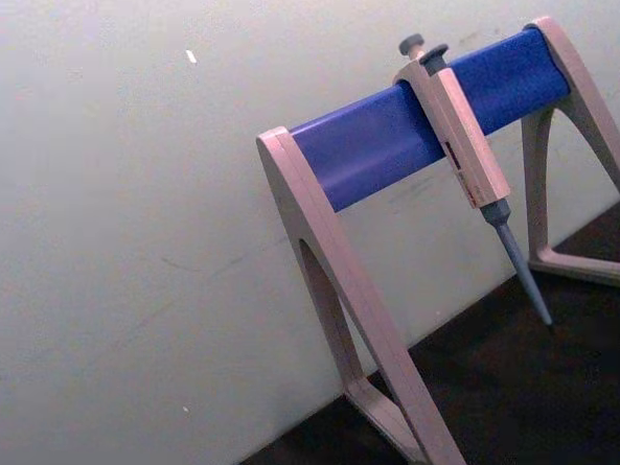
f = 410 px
Q1. I'd like the distance from the camera to the pipette stand located at (383,145).
A1. roughly 29.5 cm

Q2. Which one's further back, the surface at (107,380) or the surface at (611,9)?
A2. the surface at (611,9)

Q3. Estimate how far from the lens the surface at (201,292) is.
A3. roughly 41.4 cm

